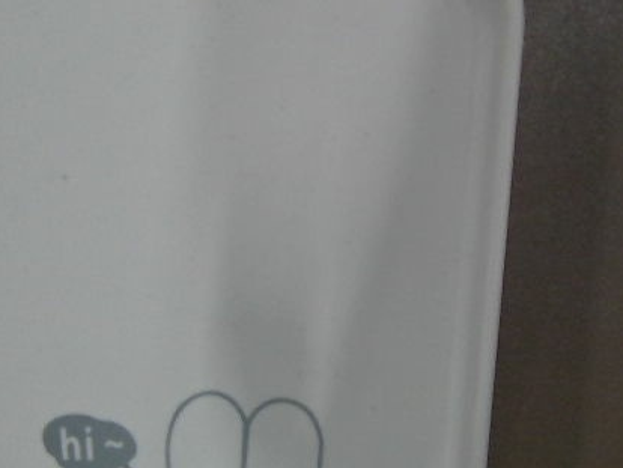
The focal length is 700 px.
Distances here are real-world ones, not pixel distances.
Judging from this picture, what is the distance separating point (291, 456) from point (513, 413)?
5.5 cm

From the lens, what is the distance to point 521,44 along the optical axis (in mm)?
163

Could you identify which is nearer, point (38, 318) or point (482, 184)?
point (482, 184)

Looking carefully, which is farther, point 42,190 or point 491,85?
point 42,190

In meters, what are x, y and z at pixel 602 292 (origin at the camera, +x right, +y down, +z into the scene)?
(0.065, 0.013, 0.156)

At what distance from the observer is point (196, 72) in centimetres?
18.3

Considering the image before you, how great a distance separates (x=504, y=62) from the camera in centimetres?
16.4

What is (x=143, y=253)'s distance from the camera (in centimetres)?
18.5

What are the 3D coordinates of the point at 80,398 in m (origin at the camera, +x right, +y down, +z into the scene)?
(-0.063, 0.045, 0.187)

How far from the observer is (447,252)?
0.540 ft

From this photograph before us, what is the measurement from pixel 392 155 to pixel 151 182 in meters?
0.064

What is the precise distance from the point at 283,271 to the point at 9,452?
0.095 meters

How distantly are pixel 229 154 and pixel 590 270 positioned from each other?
92 mm

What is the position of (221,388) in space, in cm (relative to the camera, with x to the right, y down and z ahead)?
(-2.3, 4.0, 17.7)

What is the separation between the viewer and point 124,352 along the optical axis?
185mm

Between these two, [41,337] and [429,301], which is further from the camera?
[41,337]

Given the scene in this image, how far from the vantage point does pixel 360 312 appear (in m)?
0.169

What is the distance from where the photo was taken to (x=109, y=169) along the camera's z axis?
18.9cm

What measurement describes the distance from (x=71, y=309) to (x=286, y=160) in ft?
0.238

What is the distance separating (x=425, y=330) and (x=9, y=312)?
116 millimetres

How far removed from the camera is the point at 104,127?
0.190 meters
